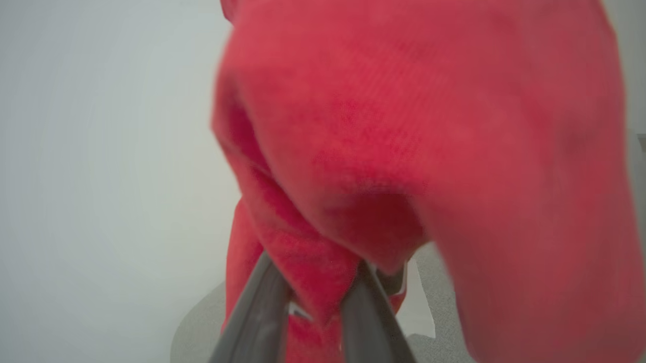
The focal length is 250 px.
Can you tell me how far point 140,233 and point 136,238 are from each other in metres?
0.01

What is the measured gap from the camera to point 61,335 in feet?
1.31

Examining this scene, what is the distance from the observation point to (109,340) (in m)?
0.44

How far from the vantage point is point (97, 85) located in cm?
40.7

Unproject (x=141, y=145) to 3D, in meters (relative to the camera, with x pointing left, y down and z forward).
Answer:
(0.333, -0.067, 0.455)

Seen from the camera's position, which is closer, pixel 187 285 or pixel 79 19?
pixel 79 19

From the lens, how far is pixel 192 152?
504 millimetres

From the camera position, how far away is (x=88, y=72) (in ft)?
1.31

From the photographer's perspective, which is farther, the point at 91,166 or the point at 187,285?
the point at 187,285

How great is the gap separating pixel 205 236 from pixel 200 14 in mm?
438

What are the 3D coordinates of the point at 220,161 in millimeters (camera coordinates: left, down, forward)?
(217, -42, 534)

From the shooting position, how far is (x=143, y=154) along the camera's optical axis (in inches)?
18.06

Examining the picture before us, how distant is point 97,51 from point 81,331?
1.629 ft

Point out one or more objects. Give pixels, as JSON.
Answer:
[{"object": "clothing", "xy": [406, 125]}]

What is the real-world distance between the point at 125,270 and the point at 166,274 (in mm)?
72

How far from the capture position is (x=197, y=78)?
49.0 cm

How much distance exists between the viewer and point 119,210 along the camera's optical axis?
0.44 m
